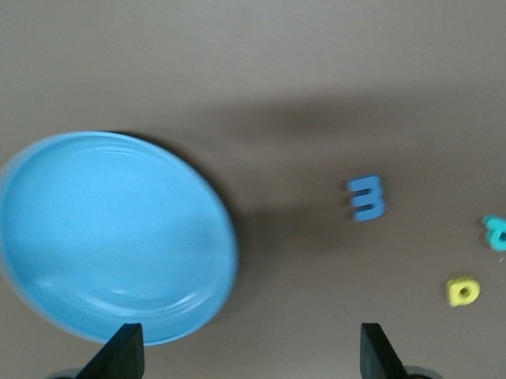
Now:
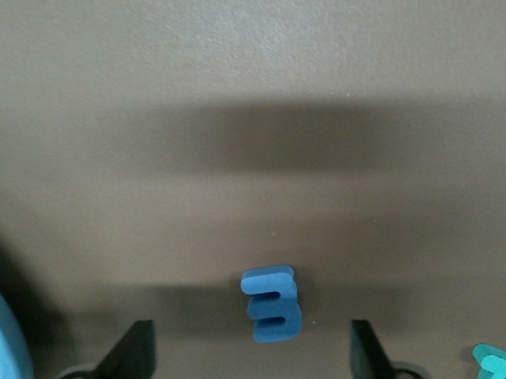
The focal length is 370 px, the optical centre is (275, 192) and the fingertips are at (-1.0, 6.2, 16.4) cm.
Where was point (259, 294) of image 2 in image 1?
[358, 190]
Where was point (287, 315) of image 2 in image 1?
[375, 203]
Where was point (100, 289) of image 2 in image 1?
[264, 206]
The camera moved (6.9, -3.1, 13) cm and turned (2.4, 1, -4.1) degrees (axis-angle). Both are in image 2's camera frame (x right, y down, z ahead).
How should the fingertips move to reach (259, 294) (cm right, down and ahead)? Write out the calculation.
Same point in image 1: (358, 190)
Lens distortion: small
Corrected for the turn = (358, 190) rotated by (-2.4, -1, 4.1) degrees = (351, 211)
Disparity in x = 351 - 259 = 92 px
Pixels from centre = 351 - 275 = 76 px
Depth = (focal length * move right - pixels from centre * move ahead) / disparity = (370 * 6.9 - 76 * 13) / 92 = (2553 - 988) / 92 = 1565 / 92 = 17.0 cm
Right of the camera = (x - centre x) * depth / focal length = (259 - 275) * 17.0 / 370 = -0.7 cm
Down from the camera = (y - centre y) * depth / focal length = (294 - 192) * 17.0 / 370 = 4.7 cm
From the fingertips = (right, down, depth) - fingertips = (-0.7, 4.7, 17.0) - (-1.0, 6.2, 16.4) = (0.3, -1.5, 0.6) cm
Between the fingers? maybe
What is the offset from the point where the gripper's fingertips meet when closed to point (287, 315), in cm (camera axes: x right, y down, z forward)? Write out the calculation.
Same point in image 1: (375, 203)
Lens distortion: small
Corrected for the turn = (375, 203) rotated by (-2.4, -1, 4.1) degrees = (367, 225)
Disparity in y = 225 - 315 = -90 px
Pixels from centre = 225 - 192 = 33 px
Depth = (focal length * move down - pixels from centre * move ahead) / disparity = (370 * (-3.1) - 33 * 13) / (-90) = (-1147 - 429) / (-90) = -1576 / (-90) = 17.5 cm
Right of the camera = (x - centre x) * depth / focal length = (287 - 275) * 17.5 / 370 = 0.6 cm
Down from the camera = (y - centre y) * depth / focal length = (315 - 192) * 17.5 / 370 = 5.8 cm
From the fingertips = (right, down, depth) - fingertips = (0.6, 5.8, 17.5) - (-1.0, 6.2, 16.4) = (1.6, -0.4, 1.1) cm
Between the fingers? maybe
